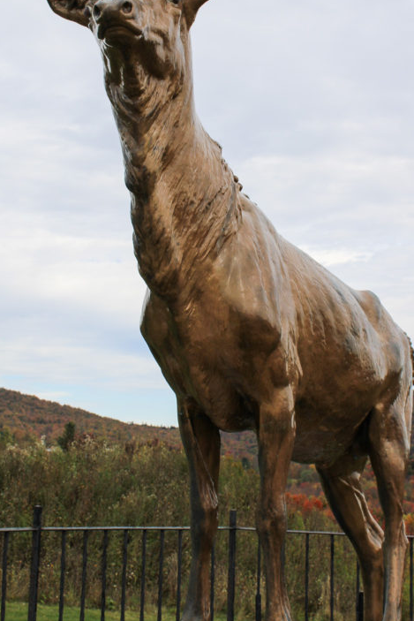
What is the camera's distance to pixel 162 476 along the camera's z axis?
48.1ft

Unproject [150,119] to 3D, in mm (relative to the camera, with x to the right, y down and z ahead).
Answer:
(-243, -820, 3330)

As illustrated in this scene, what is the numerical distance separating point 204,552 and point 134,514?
960 cm

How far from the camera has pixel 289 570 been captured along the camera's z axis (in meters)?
12.5

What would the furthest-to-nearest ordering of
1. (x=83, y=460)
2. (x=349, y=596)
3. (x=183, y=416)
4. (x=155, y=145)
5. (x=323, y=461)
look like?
(x=83, y=460) > (x=349, y=596) > (x=323, y=461) > (x=183, y=416) > (x=155, y=145)

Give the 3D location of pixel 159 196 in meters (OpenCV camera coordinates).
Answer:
(-0.21, -0.50, 3.42)

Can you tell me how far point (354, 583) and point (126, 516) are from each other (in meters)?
3.83

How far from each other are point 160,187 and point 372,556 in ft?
9.54

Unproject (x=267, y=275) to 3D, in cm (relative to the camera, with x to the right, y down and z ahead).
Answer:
(29, -17, 373)

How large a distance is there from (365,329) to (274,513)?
1522 millimetres

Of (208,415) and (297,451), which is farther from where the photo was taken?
(297,451)

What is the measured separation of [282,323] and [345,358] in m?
0.86

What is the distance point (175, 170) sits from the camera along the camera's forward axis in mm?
3500

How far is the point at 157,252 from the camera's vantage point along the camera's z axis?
3.45 m

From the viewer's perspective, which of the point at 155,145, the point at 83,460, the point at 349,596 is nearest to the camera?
the point at 155,145

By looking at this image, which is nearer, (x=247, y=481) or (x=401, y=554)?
(x=401, y=554)

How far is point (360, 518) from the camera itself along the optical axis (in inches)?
199

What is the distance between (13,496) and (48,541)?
1.31m

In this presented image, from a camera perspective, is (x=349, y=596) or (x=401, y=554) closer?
(x=401, y=554)

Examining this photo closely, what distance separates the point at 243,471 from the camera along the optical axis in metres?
15.3

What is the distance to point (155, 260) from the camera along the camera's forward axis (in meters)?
3.46

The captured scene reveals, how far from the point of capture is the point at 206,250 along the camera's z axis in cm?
357

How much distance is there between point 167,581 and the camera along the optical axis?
12.4 metres
